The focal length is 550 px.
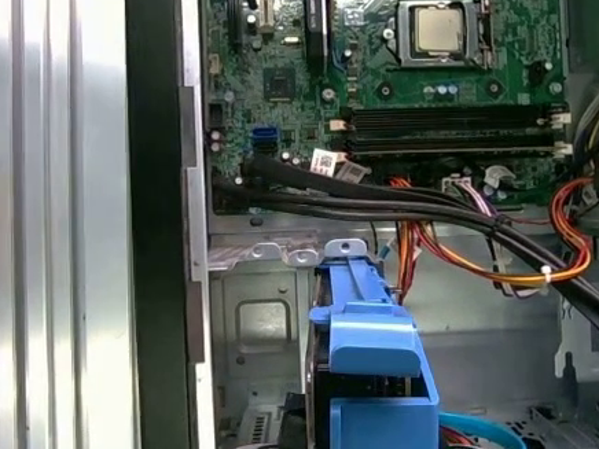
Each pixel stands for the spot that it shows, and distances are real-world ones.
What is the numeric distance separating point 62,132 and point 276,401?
9.38 inches

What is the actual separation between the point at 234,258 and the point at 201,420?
2.55 inches

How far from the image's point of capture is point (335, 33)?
357mm

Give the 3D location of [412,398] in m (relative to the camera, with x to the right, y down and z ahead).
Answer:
(0.022, 0.033, 0.104)

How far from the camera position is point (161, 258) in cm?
20.7

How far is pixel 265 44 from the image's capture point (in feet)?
1.18

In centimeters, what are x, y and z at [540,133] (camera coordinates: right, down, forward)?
(16.1, -6.1, 35.3)

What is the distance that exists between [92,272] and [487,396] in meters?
0.29

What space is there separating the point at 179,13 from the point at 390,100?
0.613 feet

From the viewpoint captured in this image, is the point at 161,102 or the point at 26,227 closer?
the point at 161,102

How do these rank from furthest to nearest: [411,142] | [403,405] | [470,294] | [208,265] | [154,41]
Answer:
[470,294], [411,142], [208,265], [154,41], [403,405]

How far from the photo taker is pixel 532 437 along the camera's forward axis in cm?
34.6

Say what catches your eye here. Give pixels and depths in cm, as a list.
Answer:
- blue bracket (374, 370): 10.3 cm

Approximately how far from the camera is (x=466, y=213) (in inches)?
11.86

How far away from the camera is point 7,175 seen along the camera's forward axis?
38.2 centimetres

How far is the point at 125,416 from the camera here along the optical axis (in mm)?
385

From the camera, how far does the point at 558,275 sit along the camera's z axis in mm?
279

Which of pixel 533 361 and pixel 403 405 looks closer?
pixel 403 405
